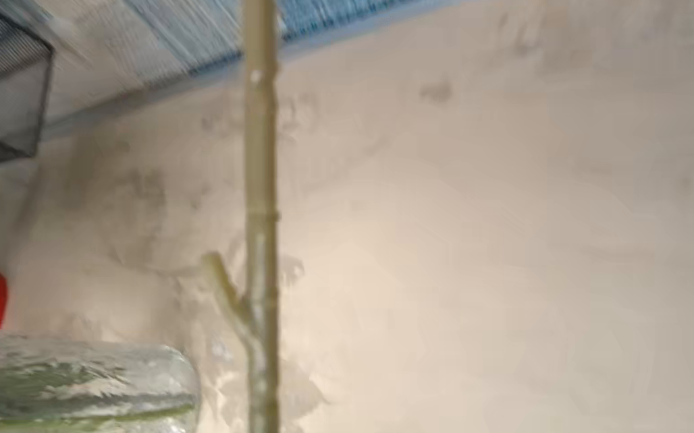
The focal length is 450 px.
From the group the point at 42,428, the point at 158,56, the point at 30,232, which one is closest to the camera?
the point at 42,428

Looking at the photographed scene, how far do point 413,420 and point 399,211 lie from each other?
0.123 metres

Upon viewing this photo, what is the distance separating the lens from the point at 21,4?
15.70 inches

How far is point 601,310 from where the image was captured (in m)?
0.266

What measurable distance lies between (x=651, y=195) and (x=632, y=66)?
2.96 inches

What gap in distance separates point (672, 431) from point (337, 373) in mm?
165

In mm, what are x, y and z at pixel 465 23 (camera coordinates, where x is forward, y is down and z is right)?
(355, -131, 82)

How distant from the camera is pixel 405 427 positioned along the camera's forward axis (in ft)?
0.920

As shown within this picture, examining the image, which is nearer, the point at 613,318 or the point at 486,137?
the point at 613,318

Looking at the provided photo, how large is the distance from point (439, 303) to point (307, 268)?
0.313ft

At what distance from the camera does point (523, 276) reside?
11.21 inches

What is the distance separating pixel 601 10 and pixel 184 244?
34.2 cm

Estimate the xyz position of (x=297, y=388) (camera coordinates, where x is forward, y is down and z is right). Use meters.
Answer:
(0.311, 0.109, -0.036)

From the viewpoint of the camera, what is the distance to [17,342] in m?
0.231

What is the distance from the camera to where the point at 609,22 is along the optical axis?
0.315 metres

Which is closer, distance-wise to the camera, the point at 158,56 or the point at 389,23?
the point at 389,23

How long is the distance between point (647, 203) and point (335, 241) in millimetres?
177

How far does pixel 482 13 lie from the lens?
353mm

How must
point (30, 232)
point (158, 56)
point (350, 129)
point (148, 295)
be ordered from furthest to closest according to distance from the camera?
1. point (30, 232)
2. point (158, 56)
3. point (148, 295)
4. point (350, 129)

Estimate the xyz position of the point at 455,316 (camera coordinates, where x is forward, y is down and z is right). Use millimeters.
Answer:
(290, 56, 61)

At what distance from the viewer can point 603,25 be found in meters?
0.315

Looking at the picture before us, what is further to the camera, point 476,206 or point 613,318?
point 476,206

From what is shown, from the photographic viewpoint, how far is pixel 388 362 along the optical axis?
0.968 ft
